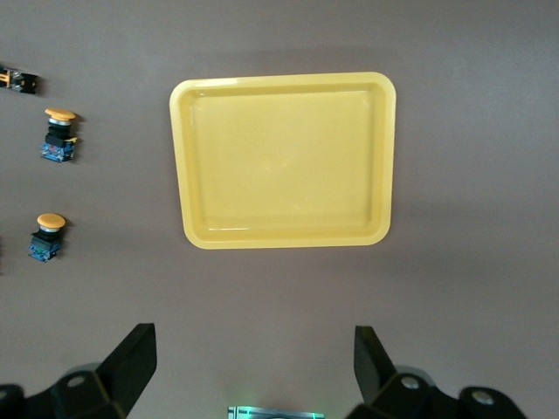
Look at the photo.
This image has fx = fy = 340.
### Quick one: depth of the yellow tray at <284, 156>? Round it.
54 centimeters

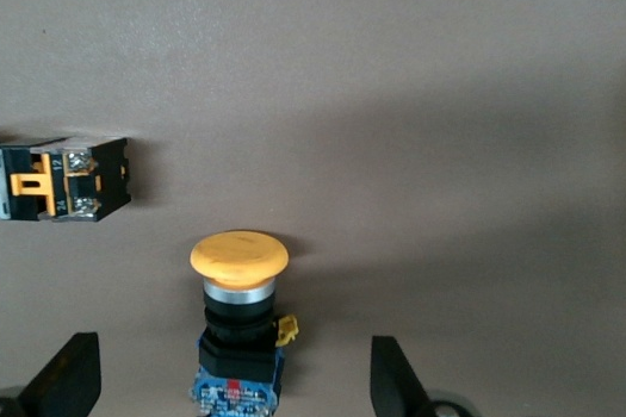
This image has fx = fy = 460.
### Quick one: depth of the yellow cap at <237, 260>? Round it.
18 centimeters

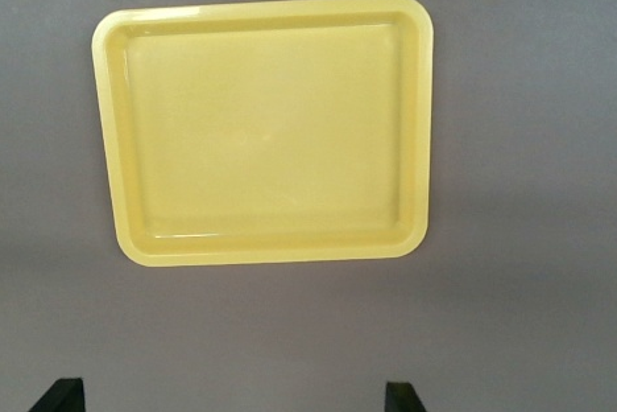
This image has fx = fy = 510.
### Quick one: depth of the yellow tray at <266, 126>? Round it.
54 centimeters

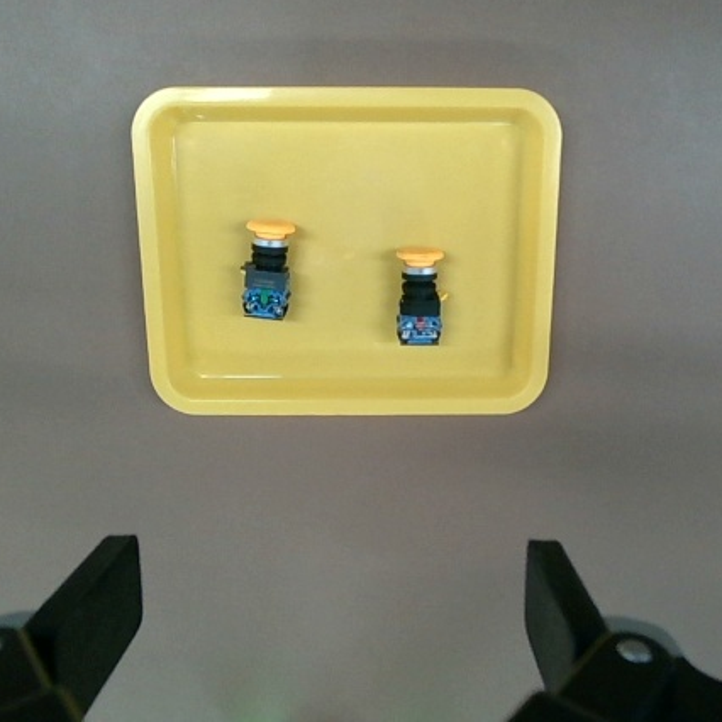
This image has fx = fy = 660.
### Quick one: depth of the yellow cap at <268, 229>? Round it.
52 centimeters

